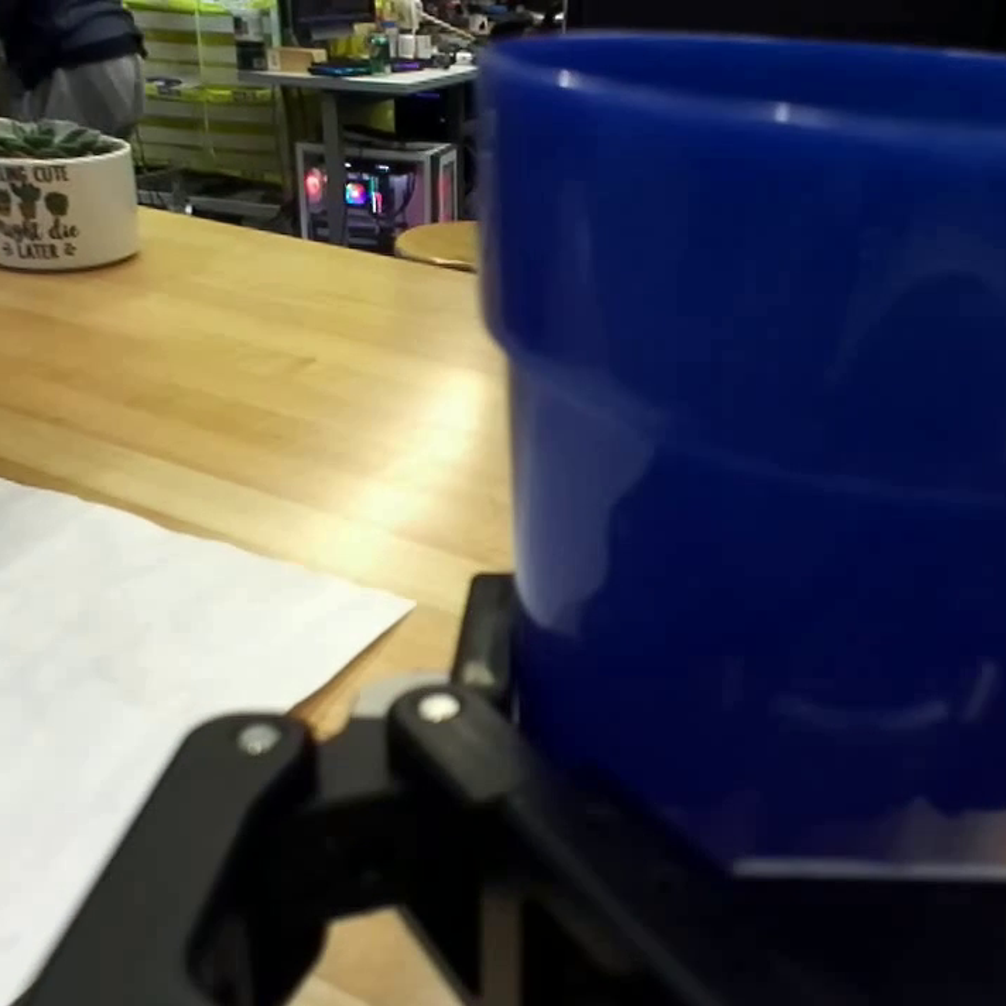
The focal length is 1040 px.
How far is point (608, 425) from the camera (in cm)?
9.6
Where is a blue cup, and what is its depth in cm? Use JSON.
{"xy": [904, 287], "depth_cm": 7.6}
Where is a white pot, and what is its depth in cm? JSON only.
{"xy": [50, 206], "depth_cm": 54.5}
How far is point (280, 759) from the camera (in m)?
0.105
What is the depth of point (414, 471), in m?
0.369
